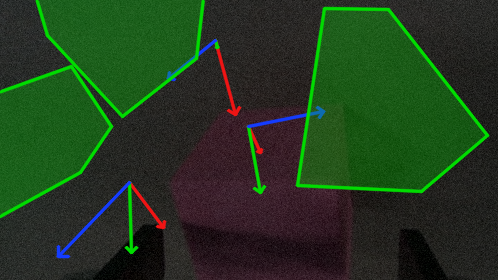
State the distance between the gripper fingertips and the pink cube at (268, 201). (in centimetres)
4.3 centimeters.
